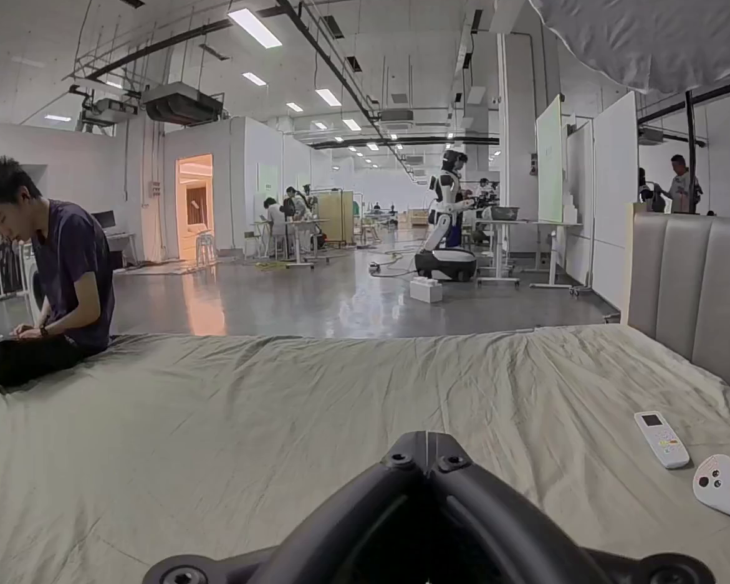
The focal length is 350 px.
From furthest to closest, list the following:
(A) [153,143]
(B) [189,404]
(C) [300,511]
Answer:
(A) [153,143]
(B) [189,404]
(C) [300,511]

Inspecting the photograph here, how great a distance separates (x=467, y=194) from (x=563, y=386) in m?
3.768

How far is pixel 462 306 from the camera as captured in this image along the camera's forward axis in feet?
9.782

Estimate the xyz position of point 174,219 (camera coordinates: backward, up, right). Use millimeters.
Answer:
(-6972, 1518, -4166)

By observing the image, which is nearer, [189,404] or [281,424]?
[281,424]

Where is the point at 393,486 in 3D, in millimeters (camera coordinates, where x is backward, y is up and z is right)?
(-79, -48, 5)

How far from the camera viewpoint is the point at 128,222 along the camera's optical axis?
21.277 feet

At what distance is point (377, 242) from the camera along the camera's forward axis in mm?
6827

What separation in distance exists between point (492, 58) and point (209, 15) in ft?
16.832

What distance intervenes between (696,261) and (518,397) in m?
0.515

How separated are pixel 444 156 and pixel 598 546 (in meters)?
4.120

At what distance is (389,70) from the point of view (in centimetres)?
674.6

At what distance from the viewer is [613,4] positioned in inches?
24.30

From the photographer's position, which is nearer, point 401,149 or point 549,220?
point 549,220

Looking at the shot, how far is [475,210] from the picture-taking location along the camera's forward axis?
413.4 centimetres

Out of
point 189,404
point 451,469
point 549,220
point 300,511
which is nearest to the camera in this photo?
point 451,469

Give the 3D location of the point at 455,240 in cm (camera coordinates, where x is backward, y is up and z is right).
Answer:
(-414.4, 62.9, 108.2)

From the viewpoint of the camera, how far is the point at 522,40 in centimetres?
466.8

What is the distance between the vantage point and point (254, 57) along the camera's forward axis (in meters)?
6.086

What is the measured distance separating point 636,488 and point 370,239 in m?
6.716

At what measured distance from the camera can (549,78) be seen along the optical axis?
474.5cm

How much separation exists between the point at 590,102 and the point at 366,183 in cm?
472.2

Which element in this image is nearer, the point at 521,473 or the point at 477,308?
the point at 521,473
